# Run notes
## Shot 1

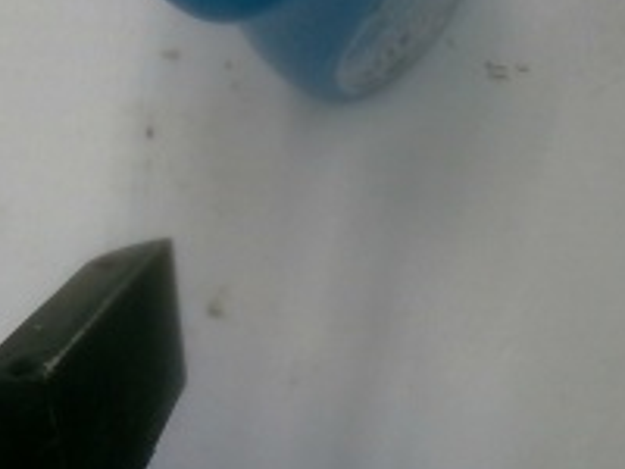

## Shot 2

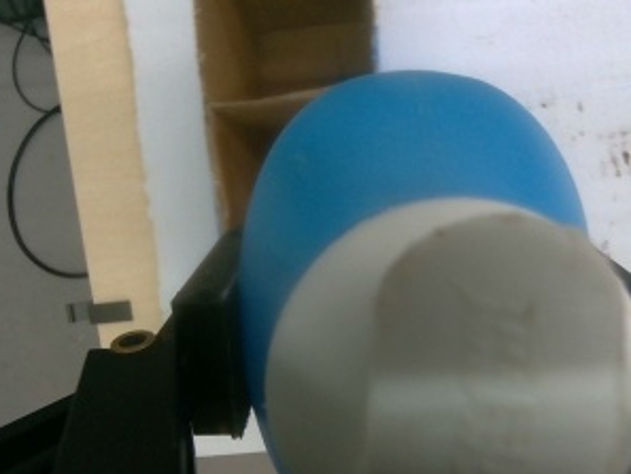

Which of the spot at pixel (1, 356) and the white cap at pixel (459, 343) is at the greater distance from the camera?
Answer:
The spot at pixel (1, 356).
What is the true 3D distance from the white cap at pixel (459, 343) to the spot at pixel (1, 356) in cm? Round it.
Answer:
148 centimetres.
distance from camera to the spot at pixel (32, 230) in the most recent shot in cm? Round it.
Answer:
120 centimetres.
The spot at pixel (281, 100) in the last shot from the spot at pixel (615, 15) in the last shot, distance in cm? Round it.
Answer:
32 centimetres.
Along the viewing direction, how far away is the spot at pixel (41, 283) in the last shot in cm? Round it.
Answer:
121 centimetres.
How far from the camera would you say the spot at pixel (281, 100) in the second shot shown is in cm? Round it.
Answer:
27 centimetres.
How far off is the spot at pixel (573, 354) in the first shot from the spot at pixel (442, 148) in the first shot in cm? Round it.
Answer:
9 centimetres.
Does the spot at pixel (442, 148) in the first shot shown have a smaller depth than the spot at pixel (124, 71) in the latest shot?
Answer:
Yes.
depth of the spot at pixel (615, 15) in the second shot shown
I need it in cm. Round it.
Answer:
38 centimetres.
